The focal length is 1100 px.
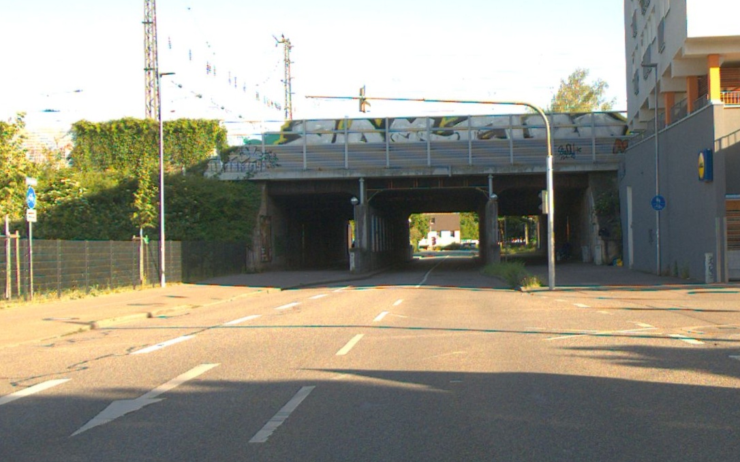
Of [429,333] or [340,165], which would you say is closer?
[429,333]

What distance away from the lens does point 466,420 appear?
30.9ft

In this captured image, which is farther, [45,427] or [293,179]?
[293,179]

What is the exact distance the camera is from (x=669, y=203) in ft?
140

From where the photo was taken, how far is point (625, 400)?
33.6 ft

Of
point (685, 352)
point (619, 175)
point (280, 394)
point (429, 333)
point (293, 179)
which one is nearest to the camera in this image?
point (280, 394)

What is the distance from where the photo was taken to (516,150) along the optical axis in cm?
6627

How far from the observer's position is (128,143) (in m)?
68.3

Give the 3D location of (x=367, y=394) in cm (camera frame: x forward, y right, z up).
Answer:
(1110, -2, -156)

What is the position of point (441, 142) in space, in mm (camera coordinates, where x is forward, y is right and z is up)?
(66689, 4311, 5118)

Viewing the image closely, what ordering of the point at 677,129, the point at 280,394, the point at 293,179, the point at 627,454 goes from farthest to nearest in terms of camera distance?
the point at 293,179, the point at 677,129, the point at 280,394, the point at 627,454

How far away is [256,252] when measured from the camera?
64.6 m

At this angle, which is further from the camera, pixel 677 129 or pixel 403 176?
pixel 403 176

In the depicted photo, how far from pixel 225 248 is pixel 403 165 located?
48.2 ft

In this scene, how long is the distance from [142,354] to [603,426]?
32.0 ft

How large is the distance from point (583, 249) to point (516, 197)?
31.0 ft

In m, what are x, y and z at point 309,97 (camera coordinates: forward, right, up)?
(36.70, -1.96, 4.20)

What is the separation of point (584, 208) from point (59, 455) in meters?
63.1

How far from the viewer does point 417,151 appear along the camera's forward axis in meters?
66.8

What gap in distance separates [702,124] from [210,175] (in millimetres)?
37620

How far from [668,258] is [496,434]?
3621 cm

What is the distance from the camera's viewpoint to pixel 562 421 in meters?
9.14

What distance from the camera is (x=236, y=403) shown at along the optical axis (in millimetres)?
10765
